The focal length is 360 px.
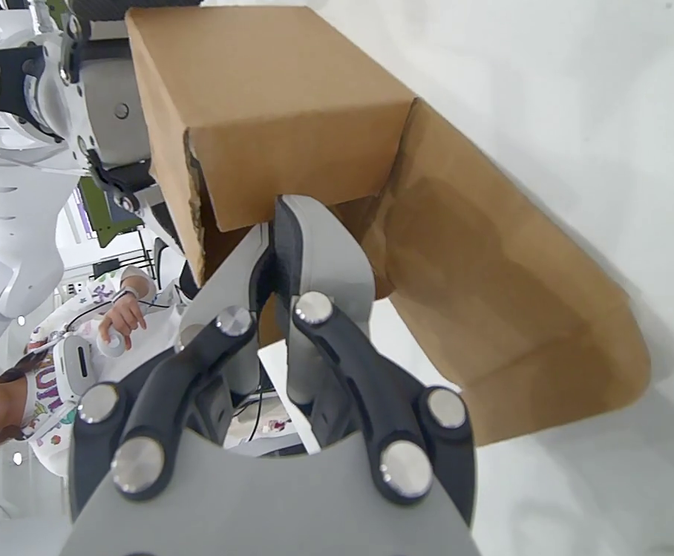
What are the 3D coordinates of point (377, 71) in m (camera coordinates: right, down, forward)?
(0.015, -0.076, 0.122)

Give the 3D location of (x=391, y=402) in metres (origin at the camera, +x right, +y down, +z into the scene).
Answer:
(0.010, 0.023, 0.072)

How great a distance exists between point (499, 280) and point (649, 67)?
0.219 ft

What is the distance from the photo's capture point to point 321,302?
0.279 feet

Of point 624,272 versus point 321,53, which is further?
point 321,53

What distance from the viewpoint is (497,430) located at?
14.0cm

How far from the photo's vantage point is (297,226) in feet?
0.325

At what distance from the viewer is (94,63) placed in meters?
0.137

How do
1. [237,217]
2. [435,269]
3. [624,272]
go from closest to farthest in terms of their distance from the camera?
[624,272], [237,217], [435,269]

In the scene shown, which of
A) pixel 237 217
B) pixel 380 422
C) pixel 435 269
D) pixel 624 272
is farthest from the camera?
pixel 435 269

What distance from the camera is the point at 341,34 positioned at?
0.439 feet

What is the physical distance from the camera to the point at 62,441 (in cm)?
74.9

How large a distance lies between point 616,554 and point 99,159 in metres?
0.265

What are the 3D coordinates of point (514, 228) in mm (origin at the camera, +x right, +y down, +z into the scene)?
(51, -15, 108)

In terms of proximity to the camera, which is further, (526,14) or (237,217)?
(237,217)

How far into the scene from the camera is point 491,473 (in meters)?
0.159

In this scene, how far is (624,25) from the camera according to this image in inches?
2.71

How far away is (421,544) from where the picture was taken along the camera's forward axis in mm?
58

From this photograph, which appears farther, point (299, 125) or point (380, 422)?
point (299, 125)

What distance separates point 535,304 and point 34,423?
100.9 cm

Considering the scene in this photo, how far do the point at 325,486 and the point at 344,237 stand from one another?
0.058 metres

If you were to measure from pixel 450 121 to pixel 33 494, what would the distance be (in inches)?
219.75

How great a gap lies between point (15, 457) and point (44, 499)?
0.673m
